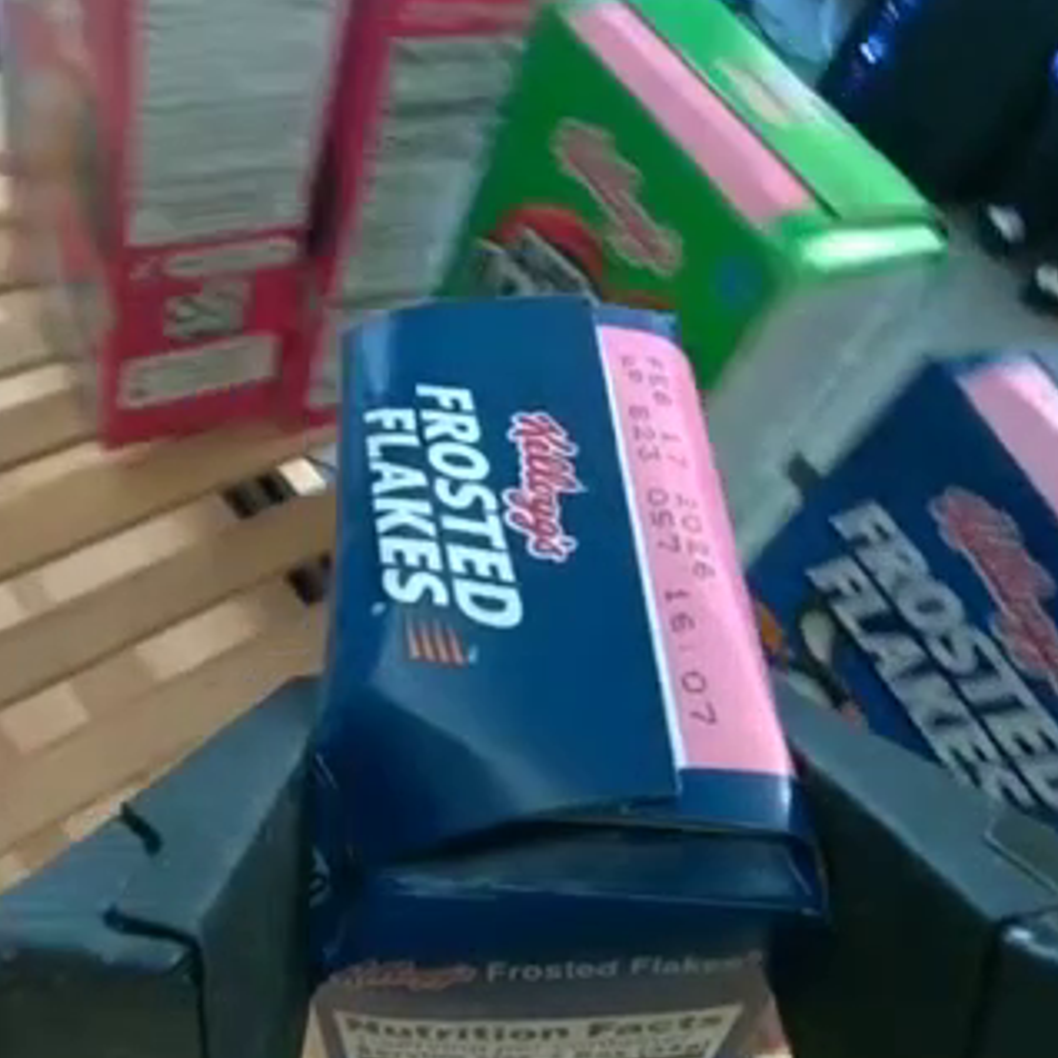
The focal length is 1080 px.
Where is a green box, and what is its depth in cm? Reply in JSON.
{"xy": [687, 197], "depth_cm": 16.7}
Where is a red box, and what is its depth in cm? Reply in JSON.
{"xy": [168, 31], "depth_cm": 17.6}
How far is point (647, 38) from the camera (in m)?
0.178
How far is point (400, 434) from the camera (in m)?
0.107
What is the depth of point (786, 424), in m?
0.182
